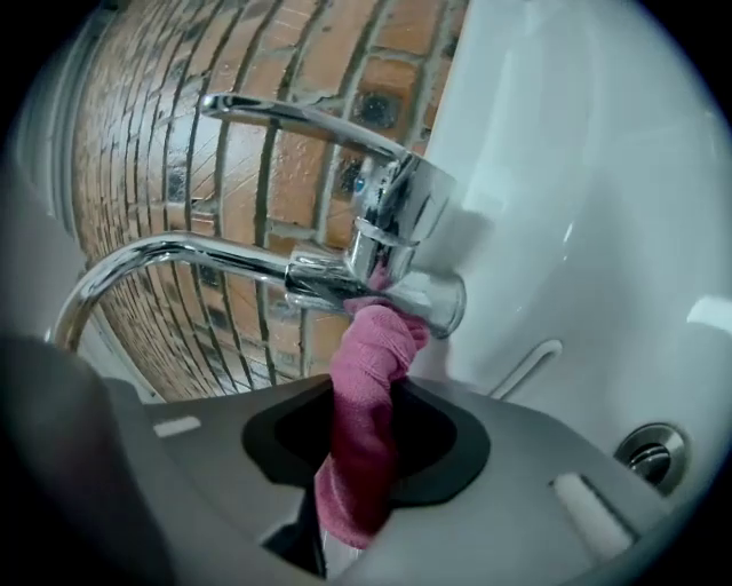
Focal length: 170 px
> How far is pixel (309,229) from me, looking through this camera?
6.1 in.
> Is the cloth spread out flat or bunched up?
Bunched up and twisted
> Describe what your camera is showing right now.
A gripper holds a twisted pink cloth against a chrome faucet, with a white sink on one side and a brick wall on the other.
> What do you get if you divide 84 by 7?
Dividing 84 by 7 gives 12.
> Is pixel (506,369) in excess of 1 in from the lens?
Yes.
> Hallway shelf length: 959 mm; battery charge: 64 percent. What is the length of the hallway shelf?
The hallway shelf is 959 mm long.
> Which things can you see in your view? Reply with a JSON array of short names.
["chrome faucet", "pink cloth", "brick wall", "white sink", "drain", "gripper"]
